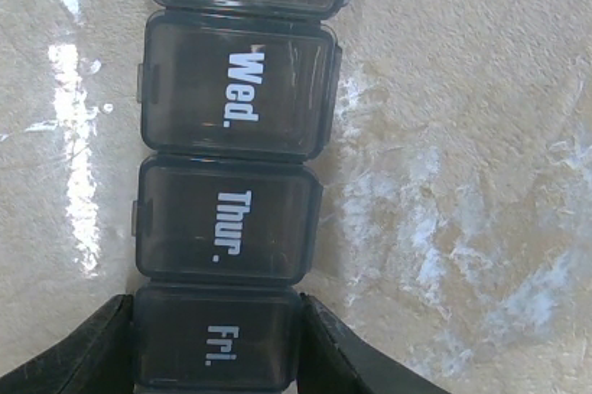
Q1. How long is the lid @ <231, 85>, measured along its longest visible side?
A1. Along its longest axis, the lid @ <231, 85> measures 39 mm.

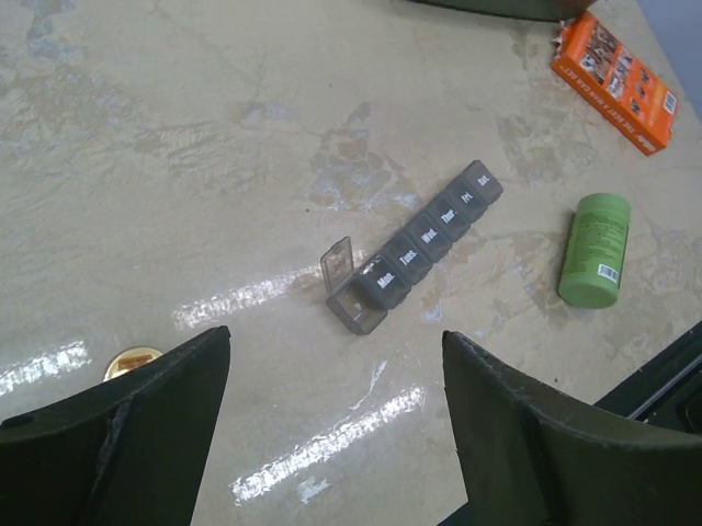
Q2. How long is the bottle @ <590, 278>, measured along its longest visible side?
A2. Along its longest axis, the bottle @ <590, 278> measures 114 mm.

